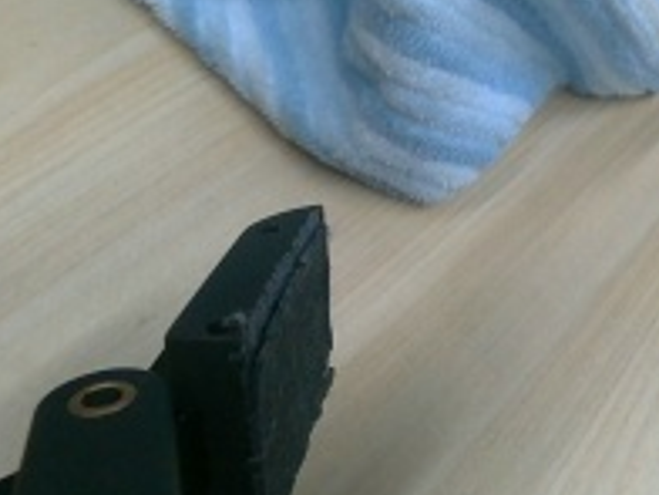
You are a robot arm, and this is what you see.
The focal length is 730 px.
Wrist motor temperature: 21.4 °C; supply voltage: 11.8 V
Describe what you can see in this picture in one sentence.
A black gripper jaw with a rough-edged pad is in front of a blue and white striped towel lying on a light wood-grain surface.

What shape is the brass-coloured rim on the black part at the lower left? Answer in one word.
Round

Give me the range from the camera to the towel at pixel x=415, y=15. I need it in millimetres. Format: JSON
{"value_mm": 144}

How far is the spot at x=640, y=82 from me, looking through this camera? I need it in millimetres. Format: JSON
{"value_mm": 182}

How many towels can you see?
I can see one towel.

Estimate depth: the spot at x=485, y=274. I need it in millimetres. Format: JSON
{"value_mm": 170}

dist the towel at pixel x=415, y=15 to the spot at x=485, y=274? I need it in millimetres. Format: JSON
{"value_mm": 62}

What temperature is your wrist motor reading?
21.4 °C

